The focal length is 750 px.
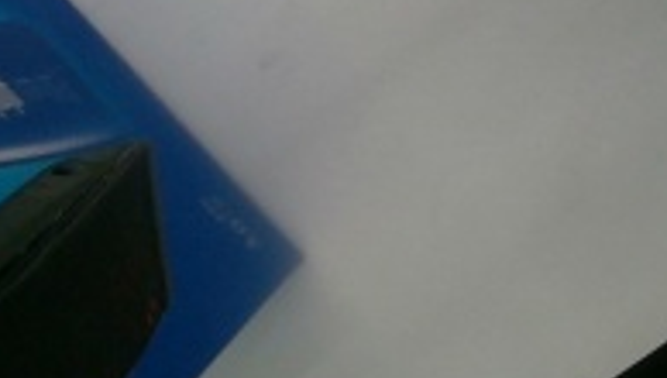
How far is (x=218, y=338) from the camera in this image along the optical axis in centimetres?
29.4

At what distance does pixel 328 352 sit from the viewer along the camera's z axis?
0.389 m

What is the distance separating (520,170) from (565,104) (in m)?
0.037

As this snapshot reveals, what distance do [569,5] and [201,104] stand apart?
18.0cm

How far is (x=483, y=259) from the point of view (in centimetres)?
35.4

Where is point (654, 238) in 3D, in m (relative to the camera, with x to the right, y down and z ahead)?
(0.147, 0.023, 0.330)

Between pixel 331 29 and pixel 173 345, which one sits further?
pixel 331 29

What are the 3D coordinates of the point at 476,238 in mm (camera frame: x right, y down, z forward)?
(68, 23, 352)

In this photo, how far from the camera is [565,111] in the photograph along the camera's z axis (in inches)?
12.83

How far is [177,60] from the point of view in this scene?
368 millimetres

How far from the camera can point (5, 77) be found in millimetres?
297

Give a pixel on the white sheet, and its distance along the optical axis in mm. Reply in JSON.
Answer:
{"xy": [520, 53], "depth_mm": 324}

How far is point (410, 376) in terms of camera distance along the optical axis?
0.380 metres

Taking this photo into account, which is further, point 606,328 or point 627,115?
point 606,328

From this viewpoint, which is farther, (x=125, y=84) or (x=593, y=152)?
(x=125, y=84)

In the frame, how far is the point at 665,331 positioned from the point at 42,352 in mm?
325

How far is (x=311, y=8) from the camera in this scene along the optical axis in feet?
1.127
